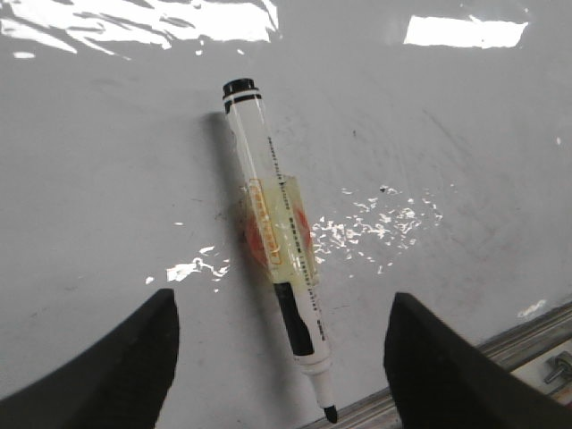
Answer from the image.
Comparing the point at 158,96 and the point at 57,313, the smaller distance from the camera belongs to the point at 57,313.
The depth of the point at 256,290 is 18.3 centimetres.
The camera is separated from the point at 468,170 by 25.4 centimetres.
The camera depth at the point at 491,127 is 27.1 centimetres.
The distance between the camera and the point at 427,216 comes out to 23.2 centimetres.
